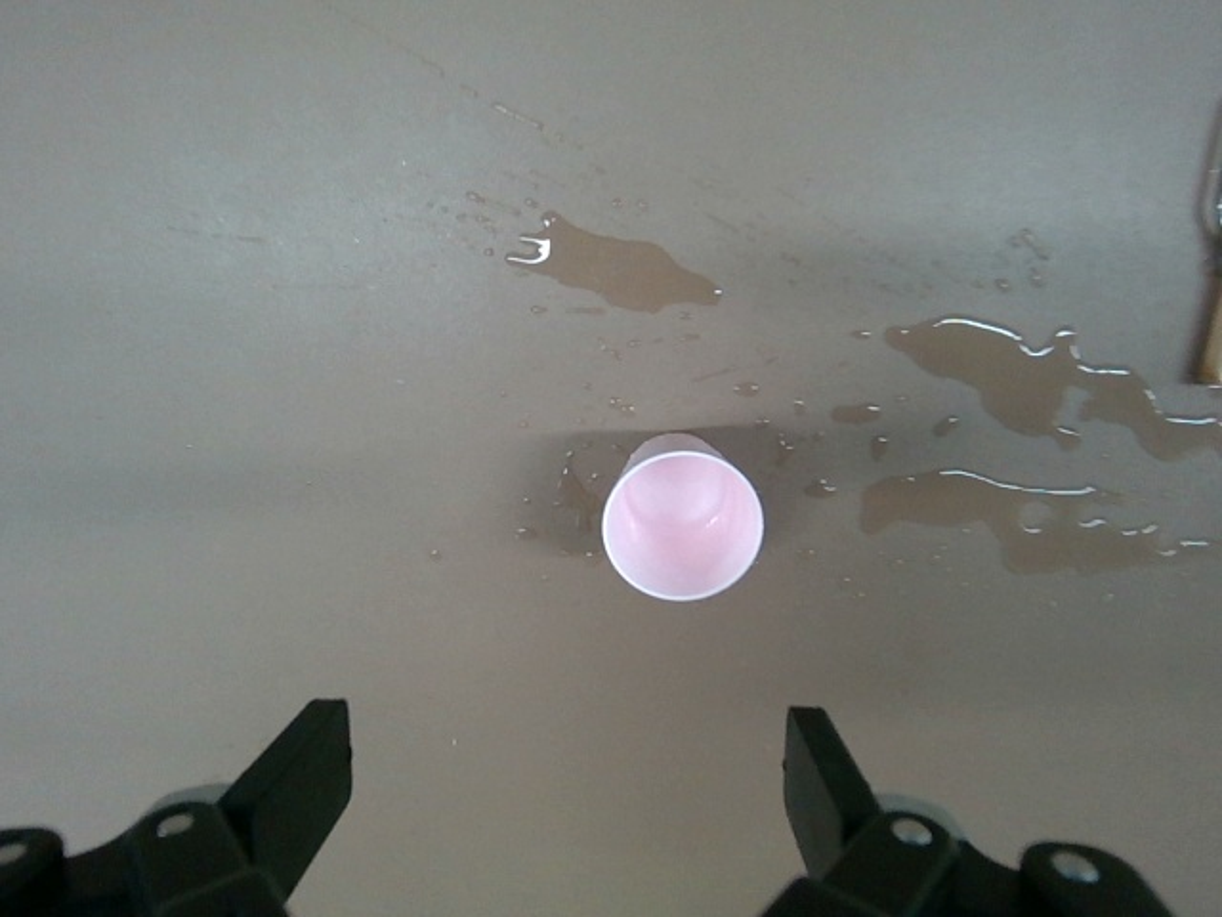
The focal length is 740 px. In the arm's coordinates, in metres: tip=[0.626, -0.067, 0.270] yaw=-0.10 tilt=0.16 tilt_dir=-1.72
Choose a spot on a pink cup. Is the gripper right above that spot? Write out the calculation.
Pink cup: at (680, 514)
Where the gripper would land: (603, 456)
Gap right in the image ≈ 0.045 m
Gap up in the image ≈ -0.033 m
Image right, in the arm's axes = (cos(yaw), sin(yaw)) = (cos(-0.10), sin(-0.10)) = (0.995, -0.100)
Image up, in the arm's axes = (-sin(yaw), cos(yaw)) = (0.100, 0.995)
Move = gap right × image right + gap up × image up = 0.045 × (0.995, -0.100) + (-0.033) × (0.100, 0.995) = (0.041, -0.037) m
New position = tip + move = (0.626, -0.067) + (0.041, -0.037) = (0.667, -0.104) m
Length of the move = √(0.041² + (-0.037)²) = 0.055 m
Lined up (within 0.02 m)? 0.055 ≥ 0.02, so no
